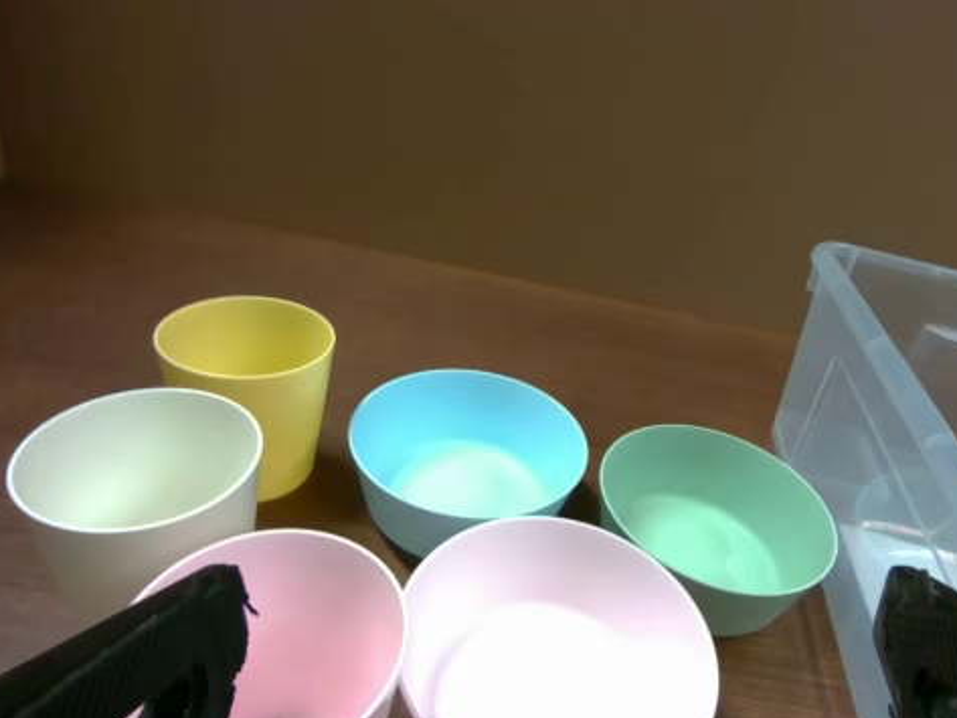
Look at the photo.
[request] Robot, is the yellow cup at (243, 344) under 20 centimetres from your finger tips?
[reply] No.
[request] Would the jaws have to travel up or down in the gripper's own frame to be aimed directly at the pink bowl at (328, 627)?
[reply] down
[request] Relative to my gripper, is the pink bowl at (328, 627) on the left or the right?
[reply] left
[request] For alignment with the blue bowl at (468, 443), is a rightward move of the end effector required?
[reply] No.
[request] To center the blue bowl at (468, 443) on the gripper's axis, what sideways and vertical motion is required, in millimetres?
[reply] 58 to the left, then 140 down
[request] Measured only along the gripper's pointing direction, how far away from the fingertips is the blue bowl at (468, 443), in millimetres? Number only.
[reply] 257
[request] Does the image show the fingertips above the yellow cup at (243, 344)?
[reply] No.
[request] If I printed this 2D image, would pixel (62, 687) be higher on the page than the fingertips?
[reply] No.
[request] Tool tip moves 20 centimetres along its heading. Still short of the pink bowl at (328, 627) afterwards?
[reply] No.
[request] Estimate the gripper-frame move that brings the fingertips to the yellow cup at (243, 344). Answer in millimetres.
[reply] 165 to the left, then 66 down, then 234 forward
